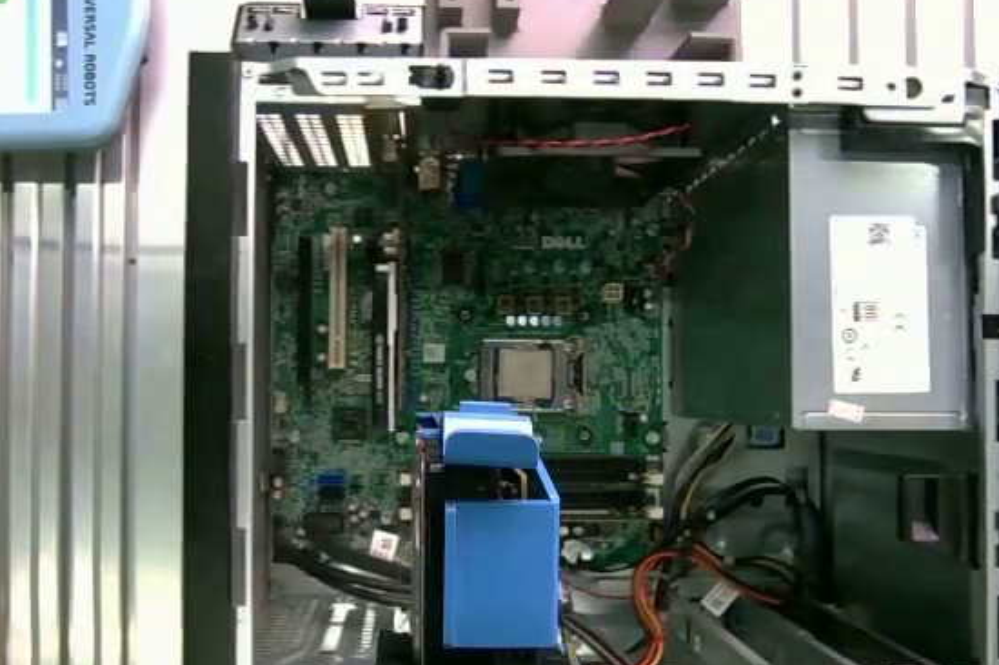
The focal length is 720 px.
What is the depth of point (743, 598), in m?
0.43
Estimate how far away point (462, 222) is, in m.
0.45
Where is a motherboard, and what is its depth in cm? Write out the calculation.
Pixel: (420, 302)
Edge pixels: (274, 352), (661, 380)
Size in the image = √((661 − 274)² + (380 − 352)²) = 388 px
True size ≈ 24.2 cm
Depth = focal length × true size ÷ size in the image = 720 × 24.2 ÷ 388 = 44.9 cm
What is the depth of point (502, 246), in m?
0.45
